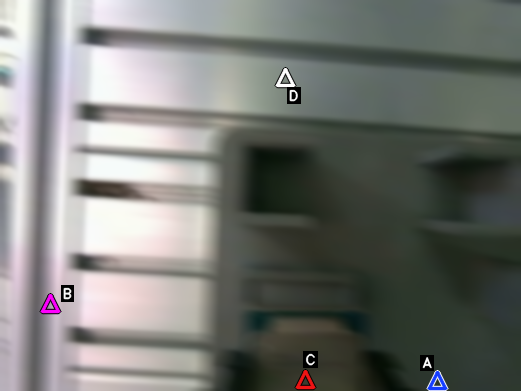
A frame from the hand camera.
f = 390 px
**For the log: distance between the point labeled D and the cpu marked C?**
Looks like 147 mm.

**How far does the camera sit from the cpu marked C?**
About 136 mm.

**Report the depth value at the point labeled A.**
201 mm from the camera.

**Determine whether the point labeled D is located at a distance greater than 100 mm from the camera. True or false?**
True.

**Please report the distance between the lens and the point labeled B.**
Maybe 212 mm.

